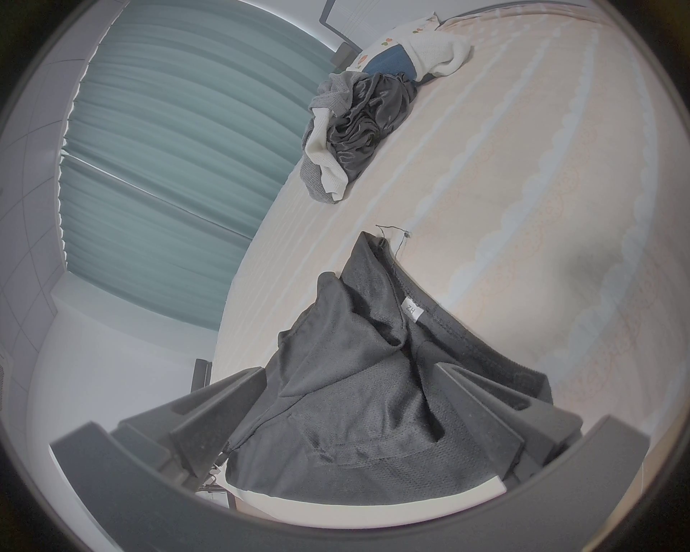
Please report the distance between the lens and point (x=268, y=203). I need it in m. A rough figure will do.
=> 1.5m
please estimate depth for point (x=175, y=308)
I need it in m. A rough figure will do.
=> 1.9m
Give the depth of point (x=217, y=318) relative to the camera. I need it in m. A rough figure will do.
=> 2.2m
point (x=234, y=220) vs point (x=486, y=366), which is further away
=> point (x=234, y=220)
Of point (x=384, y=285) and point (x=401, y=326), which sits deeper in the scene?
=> point (x=384, y=285)
